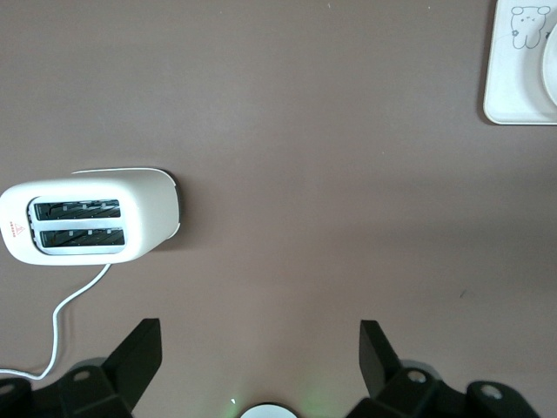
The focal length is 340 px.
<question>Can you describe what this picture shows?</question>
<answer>A white two-slot toaster with its cord lies on a greyish-brown surface, with part of a white tray bearing an animal drawing at the top right and black gripper fingers at the bottom.</answer>
<question>I'd like the distance from the camera to the spot at pixel (301, 281). I need it in millimeters. Number only.</question>
<answer>660</answer>
<question>What's the 3D distance the cream two-slot toaster at pixel (88, 218) to the spot at pixel (362, 181) in millimeters? Number only.</question>
<answer>458</answer>
<question>Is the cream two-slot toaster at pixel (88, 218) nearer than 350 millimeters to the camera or not? Write 1 for yes and 0 for no.</question>
<answer>0</answer>
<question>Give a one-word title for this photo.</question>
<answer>Toaster</answer>
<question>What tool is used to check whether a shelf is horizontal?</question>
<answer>A spirit level</answer>
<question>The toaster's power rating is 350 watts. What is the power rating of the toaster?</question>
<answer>350 watts</answer>
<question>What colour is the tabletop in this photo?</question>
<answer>Greyish brown</answer>
